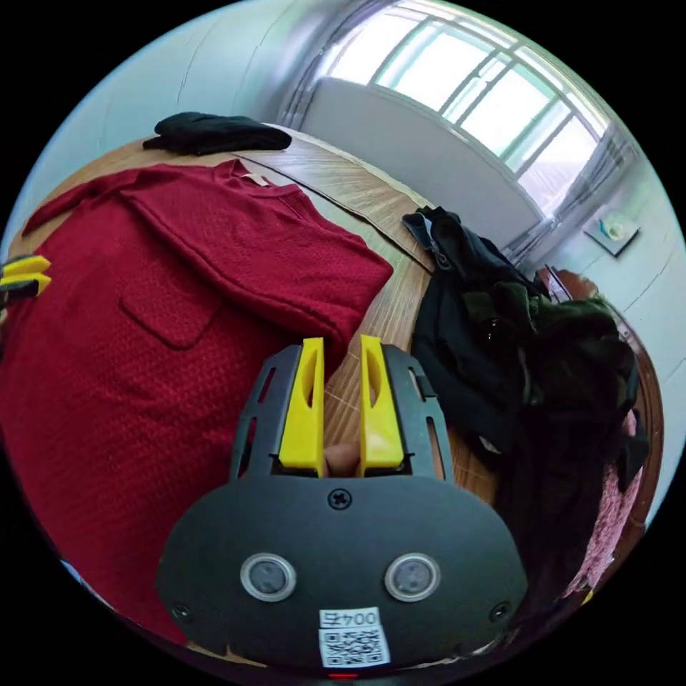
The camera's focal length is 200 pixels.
**Question:** Tell me how far into the scene point column 319, row 304 sits, measured from the camera. Give it in inches.
**Answer:** 8.3 in

**Question:** Tell me how far into the scene point column 423, row 236 sits, measured from the camera. Give it in inches.
**Answer:** 20.1 in

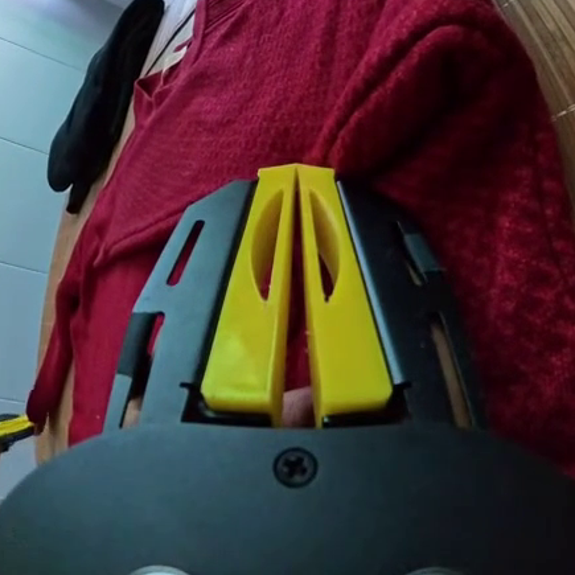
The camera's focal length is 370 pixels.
**Question:** Tell me how far into the scene point column 432, row 38 sits, measured from the camera. Give it in inches.
**Answer:** 3.4 in

**Question:** Tell me how far into the scene point column 73, row 29 sits, measured from the camera. Give it in inches.
**Answer:** 65.1 in

